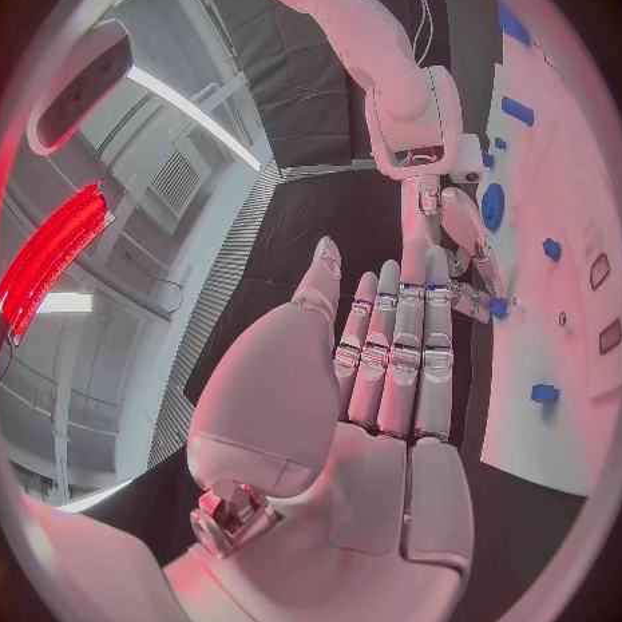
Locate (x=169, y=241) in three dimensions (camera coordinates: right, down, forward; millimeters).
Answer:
(-1723, -687, 1749)

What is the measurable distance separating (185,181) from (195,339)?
152.0 cm

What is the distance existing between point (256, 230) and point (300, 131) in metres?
0.66

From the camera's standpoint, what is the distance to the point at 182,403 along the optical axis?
3.582 feet

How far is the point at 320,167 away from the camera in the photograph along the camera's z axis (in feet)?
3.98

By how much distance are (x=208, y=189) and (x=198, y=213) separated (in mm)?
313

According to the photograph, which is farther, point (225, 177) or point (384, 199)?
point (225, 177)

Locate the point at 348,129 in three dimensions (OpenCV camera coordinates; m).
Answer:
(0.232, -0.908, 0.903)

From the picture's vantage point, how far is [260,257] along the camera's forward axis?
1.15m

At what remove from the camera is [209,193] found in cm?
198.2

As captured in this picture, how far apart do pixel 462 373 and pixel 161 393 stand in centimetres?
209.4

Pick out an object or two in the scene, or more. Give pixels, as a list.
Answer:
- white ceiling light bar (193, 114)
- red strip lamp (60, 253)

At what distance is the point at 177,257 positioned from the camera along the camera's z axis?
178.4cm

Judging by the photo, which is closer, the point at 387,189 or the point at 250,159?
the point at 387,189

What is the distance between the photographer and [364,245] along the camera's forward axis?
2.823 ft

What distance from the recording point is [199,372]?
1.00 m

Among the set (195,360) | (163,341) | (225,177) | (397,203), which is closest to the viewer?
(397,203)

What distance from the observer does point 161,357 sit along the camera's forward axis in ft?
4.50
